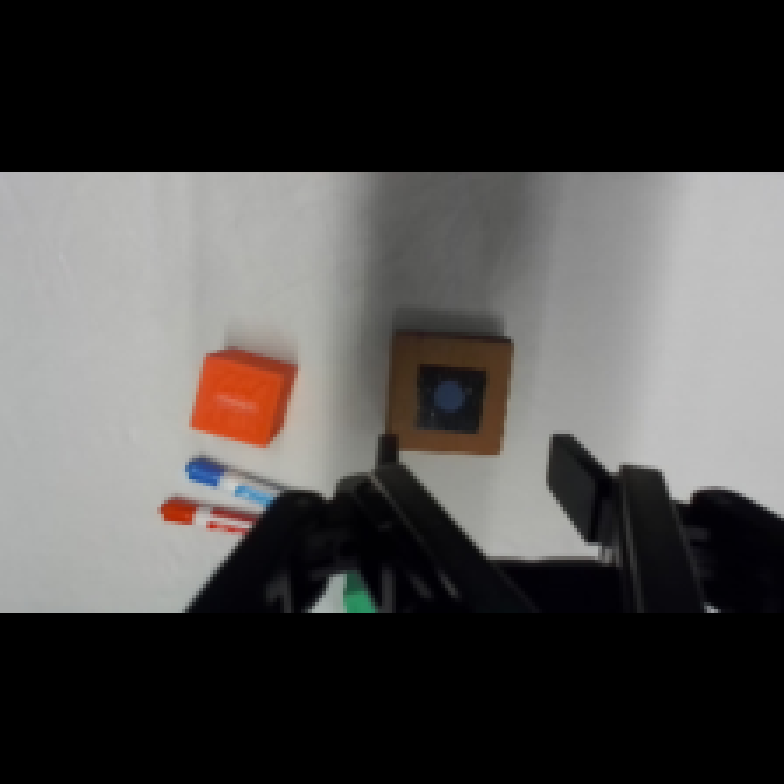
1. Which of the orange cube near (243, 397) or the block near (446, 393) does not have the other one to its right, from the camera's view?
the block
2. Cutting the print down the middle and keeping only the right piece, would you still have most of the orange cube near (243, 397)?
no
